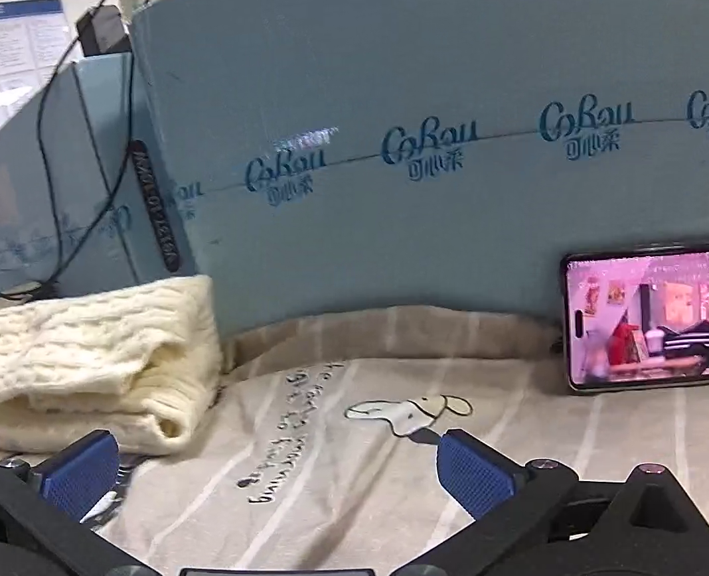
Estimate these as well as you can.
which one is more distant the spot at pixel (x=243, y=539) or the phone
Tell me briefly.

It would be the phone.

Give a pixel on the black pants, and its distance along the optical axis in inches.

No black pants in view, so I can't say.

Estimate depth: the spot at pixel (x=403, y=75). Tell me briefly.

About 9.8 inches from the camera.

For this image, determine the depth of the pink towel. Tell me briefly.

I can't tell, because I don't see any pink towel.

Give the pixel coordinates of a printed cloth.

(x=358, y=472)

